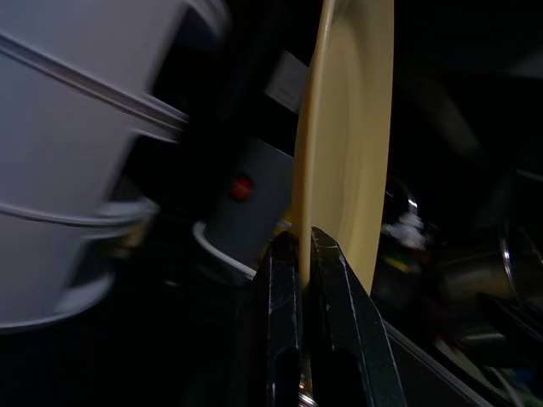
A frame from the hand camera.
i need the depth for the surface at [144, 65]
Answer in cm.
about 26.3 cm
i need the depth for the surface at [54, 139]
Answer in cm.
about 24.3 cm
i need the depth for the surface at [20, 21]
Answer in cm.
about 20.6 cm
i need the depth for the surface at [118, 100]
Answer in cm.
about 26.2 cm
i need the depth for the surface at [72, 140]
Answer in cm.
about 25.2 cm
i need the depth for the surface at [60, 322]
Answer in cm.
about 33.3 cm
